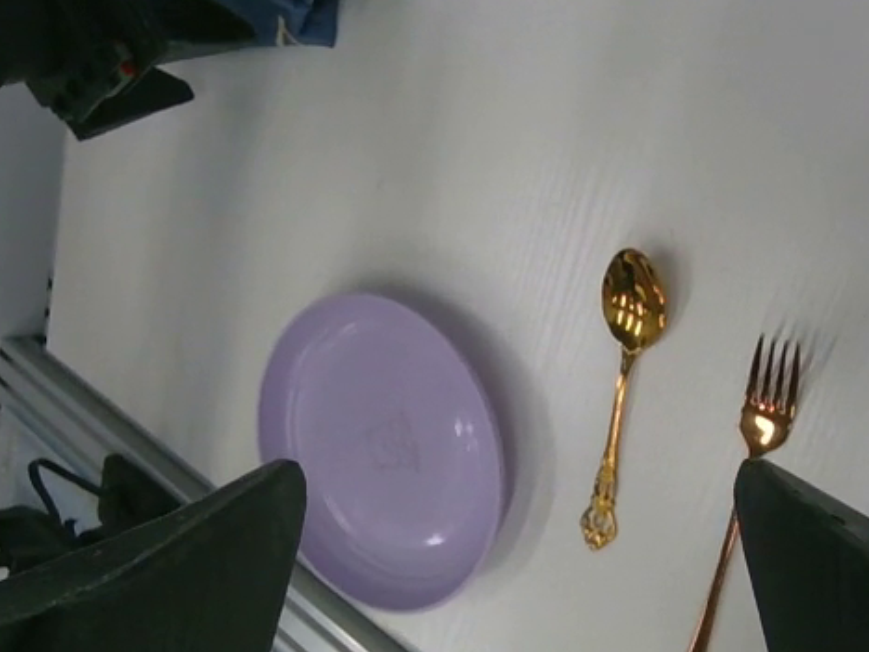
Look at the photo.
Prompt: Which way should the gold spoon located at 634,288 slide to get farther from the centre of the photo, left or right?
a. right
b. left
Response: a.

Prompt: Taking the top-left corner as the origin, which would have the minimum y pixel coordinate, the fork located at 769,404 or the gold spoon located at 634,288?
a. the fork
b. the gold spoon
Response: b.

